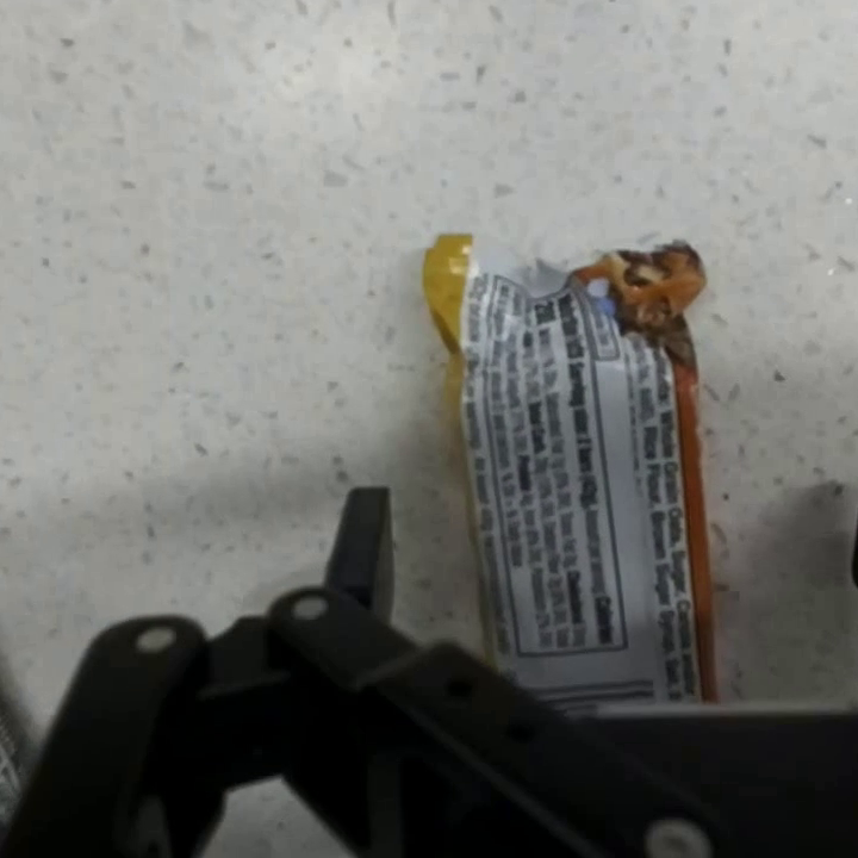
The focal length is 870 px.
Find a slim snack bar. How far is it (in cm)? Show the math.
Location: (572, 367)
Edge pixels: (467, 474), (699, 469)
Apparent span = sqrt((699 - 467)^2 + (474 - 469)^2) = 232 px
Real span ≈ 4.1 cm
Distance from the camera = focal length * real span / apparent span = 870 * 4.1 / 232 = 15.4 cm
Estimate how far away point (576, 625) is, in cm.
16.0
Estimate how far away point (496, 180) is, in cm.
16.3
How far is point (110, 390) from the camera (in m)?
0.177
